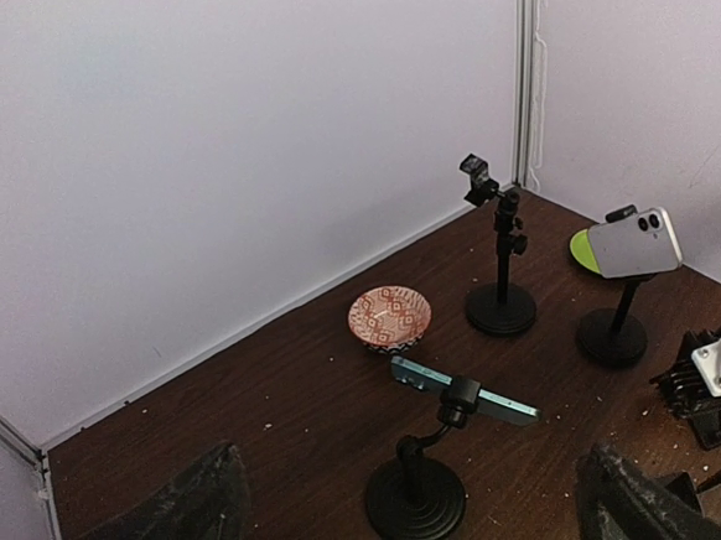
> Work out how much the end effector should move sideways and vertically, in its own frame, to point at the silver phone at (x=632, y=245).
25.3 cm to the right and 8.0 cm down
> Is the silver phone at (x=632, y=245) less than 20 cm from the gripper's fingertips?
no
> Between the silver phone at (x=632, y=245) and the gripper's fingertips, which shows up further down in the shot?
the gripper's fingertips
